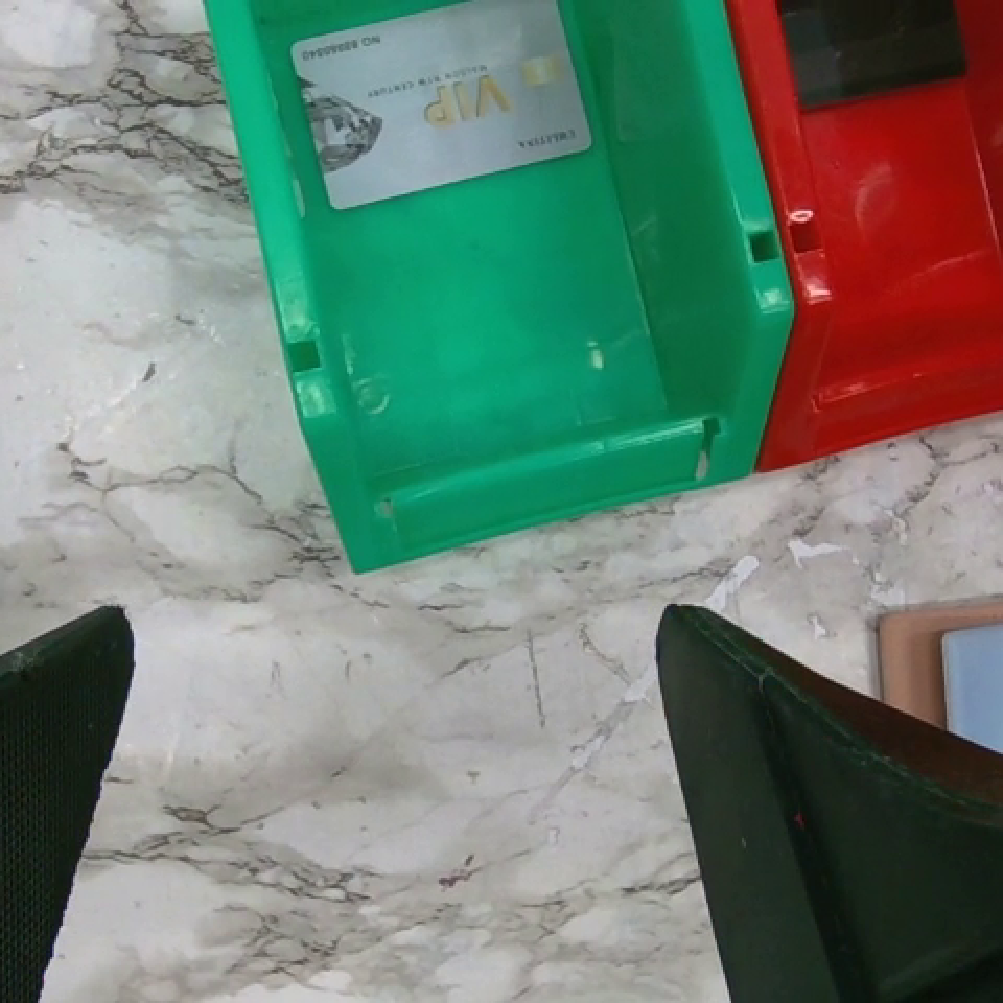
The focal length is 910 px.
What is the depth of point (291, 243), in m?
0.209
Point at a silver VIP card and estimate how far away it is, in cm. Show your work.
Location: (439, 92)
Edge pixels: (311, 128), (571, 65)
Apparent span = sqrt((571 - 311)**2 + (128 - 65)**2) = 268 px
True span ~ 8.5 cm
Depth = focal length * true span / apparent span = 910 * 8.5 / 268 = 28.9 cm
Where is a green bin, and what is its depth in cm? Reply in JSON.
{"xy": [531, 291], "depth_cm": 29.0}
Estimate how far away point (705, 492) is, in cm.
29.5
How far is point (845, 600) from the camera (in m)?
0.298
